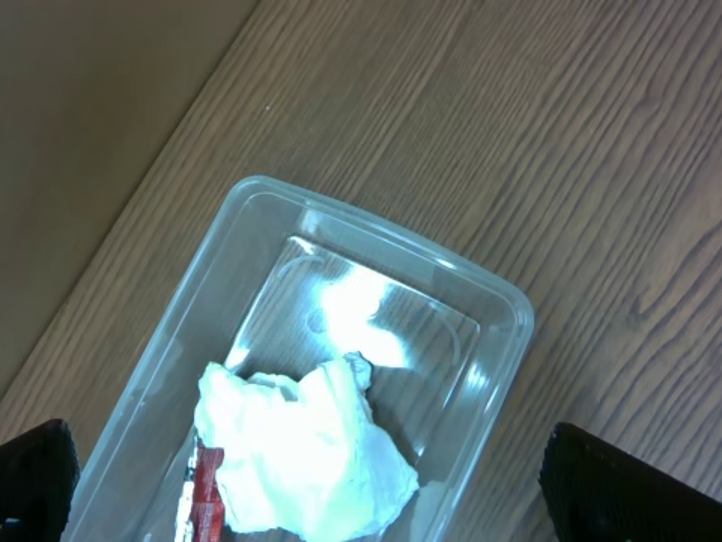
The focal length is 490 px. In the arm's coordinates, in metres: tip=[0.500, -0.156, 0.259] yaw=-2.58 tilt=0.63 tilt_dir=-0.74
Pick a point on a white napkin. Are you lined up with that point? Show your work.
White napkin: pixel (316, 475)
Going straight down, the gripper lands at: (380, 381)
Gap right in the image ~ -0.040 m
Gap up in the image ~ -0.058 m
Image right, in the arm's axes = (cos(yaw), sin(yaw)) = (cos(-2.58), sin(-2.58)) = (-0.846, -0.533)
Image up, in the arm's axes = (-sin(yaw), cos(yaw)) = (0.533, -0.846)
Move = gap right * image right + gap up * image up = -0.040 * (-0.846, -0.533) + (-0.058) * (0.533, -0.846) = (0.003, 0.070) m
New position = tip + move = (0.500, -0.156) + (0.003, 0.070) = (0.503, -0.086) m
Distance to move = sqrt(0.003**2 + 0.070**2) = 0.070 m
Lined up (within 0.02 m)? 0.070 >= 0.02, so no
